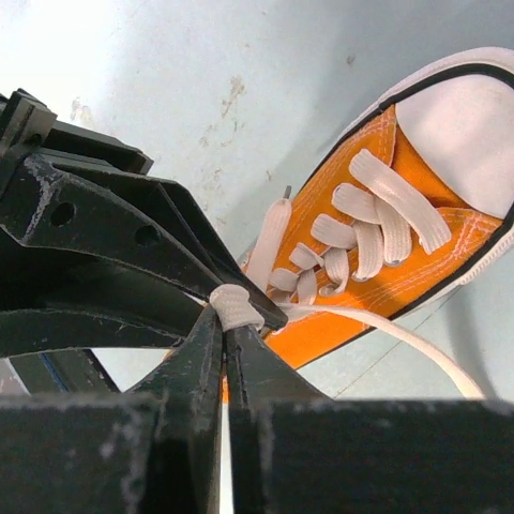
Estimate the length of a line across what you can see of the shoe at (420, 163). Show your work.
Actual span: about 13.1 cm
Edge pixels: (362, 334), (458, 54)
Span in pixels = sqrt((458 - 362)^2 + (334 - 54)^2) = 296 px
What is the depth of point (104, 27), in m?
0.328
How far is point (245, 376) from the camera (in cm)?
8.8
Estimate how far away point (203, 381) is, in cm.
8.5
